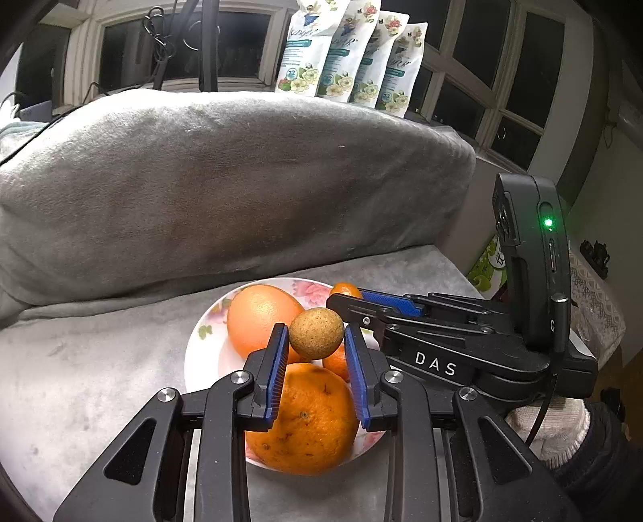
Between the grey blanket-covered backrest located at (241, 181) and the small brown fruit located at (316, 332), the more distant from the lens is the grey blanket-covered backrest.
As the crow flies, the small brown fruit located at (316, 332) to the grey blanket-covered backrest located at (241, 181) is one hundred forty-four millimetres.
The big orange located at (304, 422) lies at a distance from pixel (465, 373) of about eighty-three millimetres.
